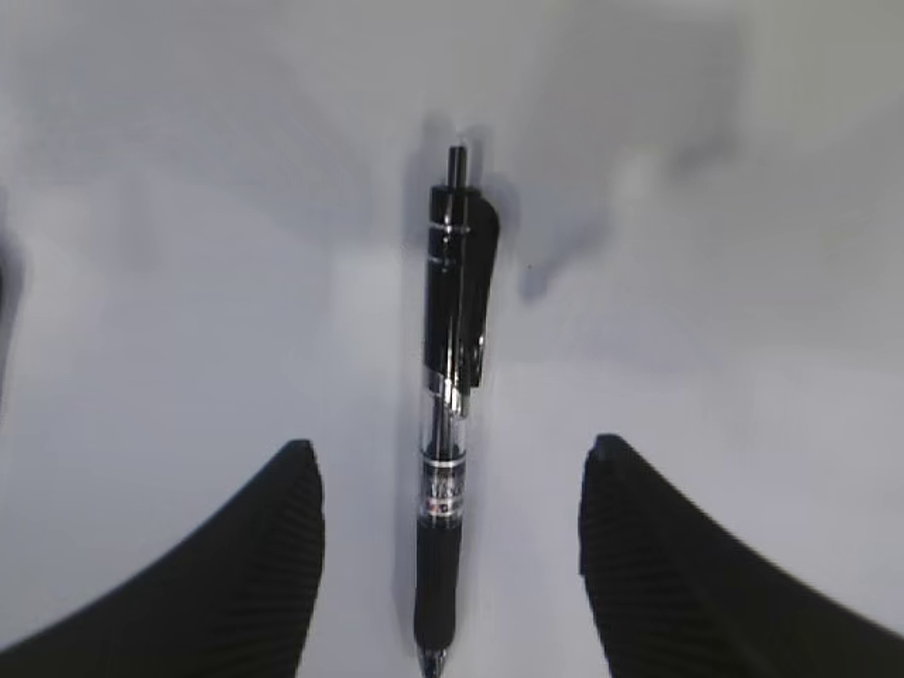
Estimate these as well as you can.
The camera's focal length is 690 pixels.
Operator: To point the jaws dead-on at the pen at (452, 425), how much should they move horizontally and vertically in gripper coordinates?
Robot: 2 mm to the right and 21 mm down
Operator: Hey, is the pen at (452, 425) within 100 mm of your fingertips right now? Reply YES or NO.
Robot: YES
